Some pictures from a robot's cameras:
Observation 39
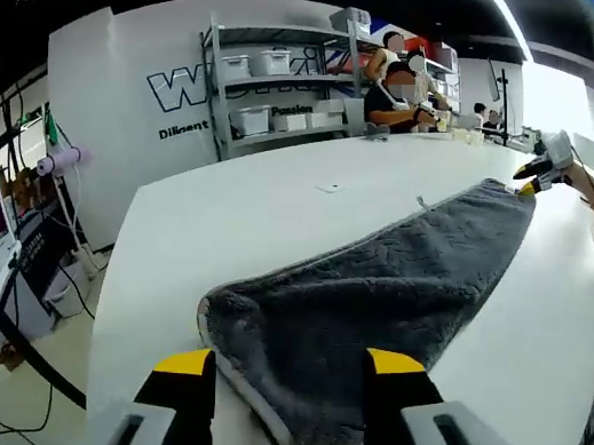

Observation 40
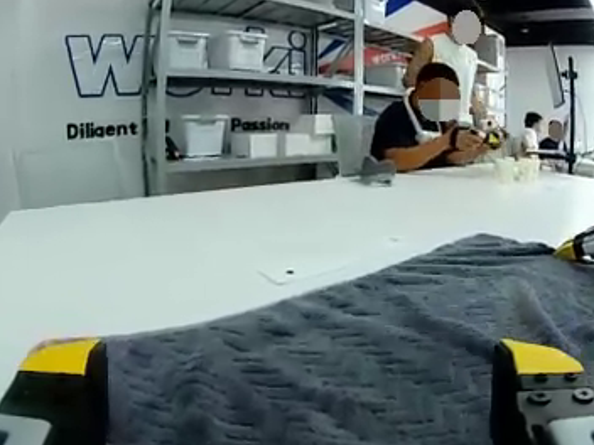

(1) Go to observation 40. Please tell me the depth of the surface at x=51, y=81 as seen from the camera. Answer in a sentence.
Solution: The depth of the surface at x=51, y=81 is 182.7 cm.
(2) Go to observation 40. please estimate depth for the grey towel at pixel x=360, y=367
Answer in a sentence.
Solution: Looking through the camera, the grey towel at pixel x=360, y=367 is about 27.0 cm away.
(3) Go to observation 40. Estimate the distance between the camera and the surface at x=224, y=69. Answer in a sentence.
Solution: The image puts the surface at x=224, y=69 at a depth of 190.8 cm.
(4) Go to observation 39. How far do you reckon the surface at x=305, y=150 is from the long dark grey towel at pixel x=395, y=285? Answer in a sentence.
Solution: The actual distance between the surface at x=305, y=150 and the long dark grey towel at pixel x=395, y=285 is close to 84.5 cm.
